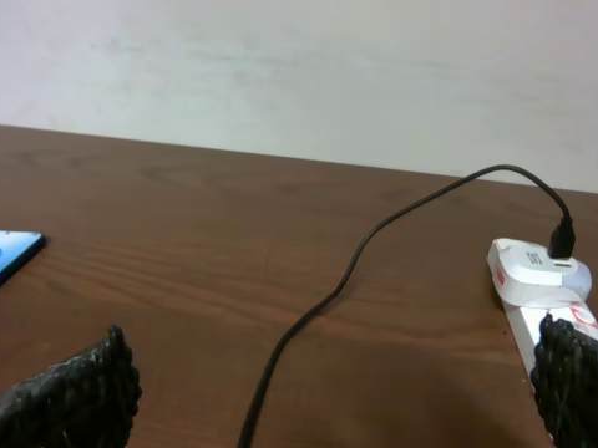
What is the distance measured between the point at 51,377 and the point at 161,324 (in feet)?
0.868

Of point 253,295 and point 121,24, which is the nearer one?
point 253,295

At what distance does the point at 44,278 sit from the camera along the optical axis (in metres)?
0.375

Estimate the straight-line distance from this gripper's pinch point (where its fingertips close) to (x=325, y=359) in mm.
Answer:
216

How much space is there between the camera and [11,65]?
65.3 cm

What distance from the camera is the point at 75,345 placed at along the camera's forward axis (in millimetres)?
310

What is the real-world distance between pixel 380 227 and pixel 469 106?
0.238 meters

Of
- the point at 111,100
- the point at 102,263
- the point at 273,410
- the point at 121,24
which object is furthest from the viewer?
the point at 111,100

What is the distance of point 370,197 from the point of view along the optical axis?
1.712ft

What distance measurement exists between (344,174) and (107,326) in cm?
36.3

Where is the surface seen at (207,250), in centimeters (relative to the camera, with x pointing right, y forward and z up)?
(-9.1, 41.6, -2.7)

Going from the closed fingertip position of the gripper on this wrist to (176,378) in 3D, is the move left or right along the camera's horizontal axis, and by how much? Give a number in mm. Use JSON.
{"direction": "left", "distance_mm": 90}

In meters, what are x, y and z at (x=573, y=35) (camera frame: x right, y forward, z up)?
(0.342, 0.475, 0.235)

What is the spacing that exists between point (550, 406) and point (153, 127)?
66.6 centimetres

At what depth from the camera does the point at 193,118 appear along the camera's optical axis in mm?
633

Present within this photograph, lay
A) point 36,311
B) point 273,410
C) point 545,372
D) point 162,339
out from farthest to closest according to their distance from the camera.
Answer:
point 36,311, point 162,339, point 273,410, point 545,372

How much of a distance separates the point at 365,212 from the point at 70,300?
0.314m

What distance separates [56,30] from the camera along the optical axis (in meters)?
0.609

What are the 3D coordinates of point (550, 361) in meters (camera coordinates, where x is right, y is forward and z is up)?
(0.053, 0.082, -0.029)

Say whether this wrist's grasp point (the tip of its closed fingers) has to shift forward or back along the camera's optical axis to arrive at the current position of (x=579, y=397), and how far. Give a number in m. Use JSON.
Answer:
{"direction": "back", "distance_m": 0.024}

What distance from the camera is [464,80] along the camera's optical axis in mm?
527

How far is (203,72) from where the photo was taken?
0.595 m

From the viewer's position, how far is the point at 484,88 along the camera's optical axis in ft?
1.728

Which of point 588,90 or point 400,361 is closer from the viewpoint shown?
point 400,361

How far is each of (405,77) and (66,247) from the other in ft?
1.490

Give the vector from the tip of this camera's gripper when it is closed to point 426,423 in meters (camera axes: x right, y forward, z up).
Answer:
(0.076, 0.160, -0.095)

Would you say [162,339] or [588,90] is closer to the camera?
[162,339]
